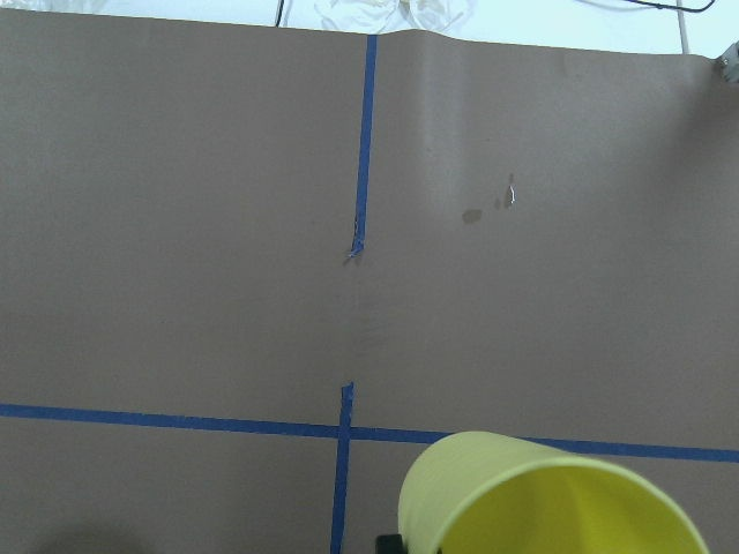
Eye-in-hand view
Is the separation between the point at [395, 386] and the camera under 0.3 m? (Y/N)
N.
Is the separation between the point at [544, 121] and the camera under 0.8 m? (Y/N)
Y.
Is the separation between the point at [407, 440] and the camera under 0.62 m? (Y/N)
Y.
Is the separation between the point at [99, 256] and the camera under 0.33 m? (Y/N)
N.
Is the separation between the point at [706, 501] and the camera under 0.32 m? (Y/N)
N.
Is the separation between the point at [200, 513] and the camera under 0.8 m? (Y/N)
Y.
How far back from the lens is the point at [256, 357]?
About 0.460 m.
